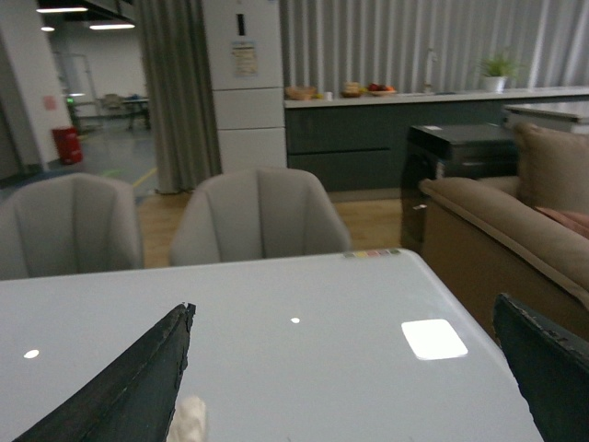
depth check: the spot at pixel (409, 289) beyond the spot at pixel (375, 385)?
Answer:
Yes.
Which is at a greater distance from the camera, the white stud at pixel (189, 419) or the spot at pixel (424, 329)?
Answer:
Between the white stud at pixel (189, 419) and the spot at pixel (424, 329), the greater distance from the camera belongs to the spot at pixel (424, 329).
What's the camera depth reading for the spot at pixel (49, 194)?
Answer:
The depth of the spot at pixel (49, 194) is 954 millimetres.
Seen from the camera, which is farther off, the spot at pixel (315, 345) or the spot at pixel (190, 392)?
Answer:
Between the spot at pixel (190, 392) and the spot at pixel (315, 345), the one that lies farther from the camera is the spot at pixel (315, 345).
